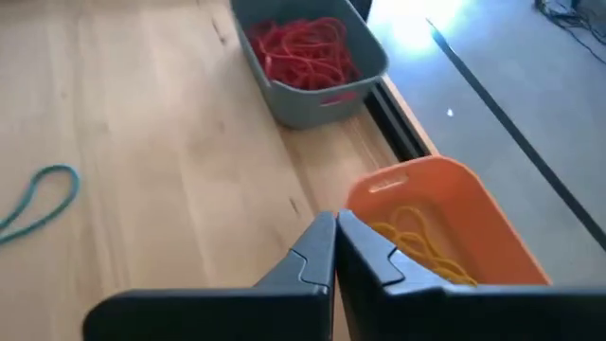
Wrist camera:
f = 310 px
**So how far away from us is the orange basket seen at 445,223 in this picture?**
24.3 centimetres.

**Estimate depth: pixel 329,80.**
27.3 centimetres.

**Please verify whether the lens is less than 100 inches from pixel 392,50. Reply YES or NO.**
YES.

